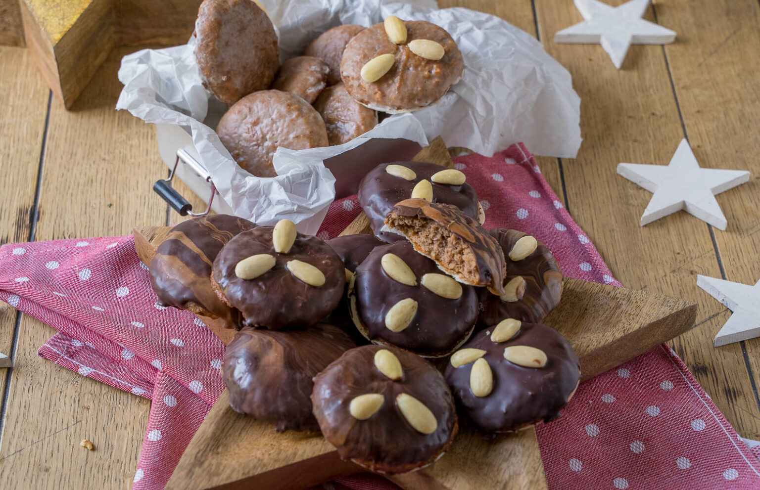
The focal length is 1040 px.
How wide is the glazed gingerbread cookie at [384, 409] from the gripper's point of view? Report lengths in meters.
about 0.067 metres

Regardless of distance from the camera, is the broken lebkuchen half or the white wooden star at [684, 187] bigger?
the white wooden star

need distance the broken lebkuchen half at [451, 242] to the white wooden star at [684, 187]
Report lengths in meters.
about 0.270 metres

